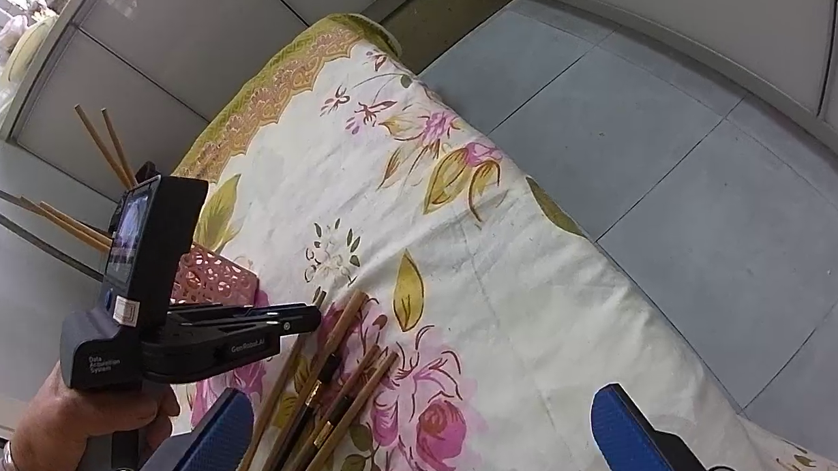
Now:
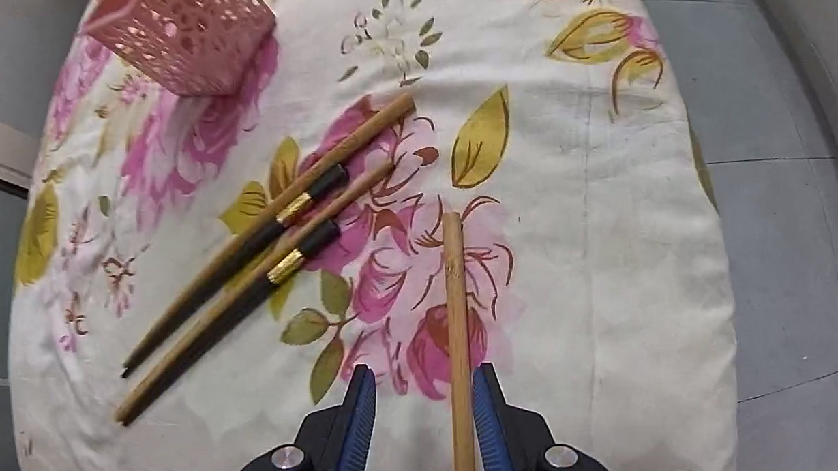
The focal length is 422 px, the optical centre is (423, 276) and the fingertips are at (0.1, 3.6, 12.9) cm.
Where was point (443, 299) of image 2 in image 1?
[425, 405]
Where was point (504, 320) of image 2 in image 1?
[468, 397]
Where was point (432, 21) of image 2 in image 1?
[351, 231]
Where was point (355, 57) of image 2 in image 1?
[316, 281]
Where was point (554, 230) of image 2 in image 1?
[473, 322]
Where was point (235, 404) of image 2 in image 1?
out of view
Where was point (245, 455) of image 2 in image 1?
out of view
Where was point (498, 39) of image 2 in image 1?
[393, 220]
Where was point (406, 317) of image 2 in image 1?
[407, 429]
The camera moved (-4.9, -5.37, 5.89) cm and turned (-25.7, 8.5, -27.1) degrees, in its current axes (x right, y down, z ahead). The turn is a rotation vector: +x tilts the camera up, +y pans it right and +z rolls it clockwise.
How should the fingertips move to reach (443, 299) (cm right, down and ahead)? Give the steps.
In image 1: (425, 405)
Lens distortion: small
Without the rotation = (425, 405) rotated by (25.7, -8.5, 27.1) degrees = (350, 191)
Shift in y = 191 - 299 = -108 px
Pixels from centre = 191 - 276 = -85 px
Depth = (focal length * move down - pixels from centre * move ahead) / shift = (422 * (-5.37) - (-85) * 5.89) / (-108) = (-2266.14 - (-500.65)) / (-108) = -1765.49 / (-108) = 16.3 cm
Right of the camera = (x - centre x) * depth / focal length = (443 - 423) * 16.3 / 422 = 0.8 cm
Down from the camera = (y - centre y) * depth / focal length = (299 - 276) * 16.3 / 422 = 0.9 cm
From the fingertips = (right, down, depth) - fingertips = (0.8, 0.9, 16.3) - (0.1, 3.6, 12.9) = (0.7, -2.7, 3.4) cm
Between the fingers? no
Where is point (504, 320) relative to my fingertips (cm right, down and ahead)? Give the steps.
In image 1: (468, 397)
Lens distortion: small
Without the rotation = (468, 397) rotated by (25.7, -8.5, 27.1) degrees = (392, 203)
Shift in y = 203 - 320 = -117 px
Pixels from centre = 203 - 276 = -73 px
Depth = (focal length * move down - pixels from centre * move ahead) / shift = (422 * (-5.37) - (-73) * 5.89) / (-117) = (-2266.14 - (-429.97)) / (-117) = -1836.17 / (-117) = 15.7 cm
Right of the camera = (x - centre x) * depth / focal length = (504 - 423) * 15.7 / 422 = 3.0 cm
Down from the camera = (y - centre y) * depth / focal length = (320 - 276) * 15.7 / 422 = 1.6 cm
From the fingertips = (right, down, depth) - fingertips = (3.0, 1.6, 15.7) - (0.1, 3.6, 12.9) = (2.9, -2.0, 2.8) cm
Between the fingers? no
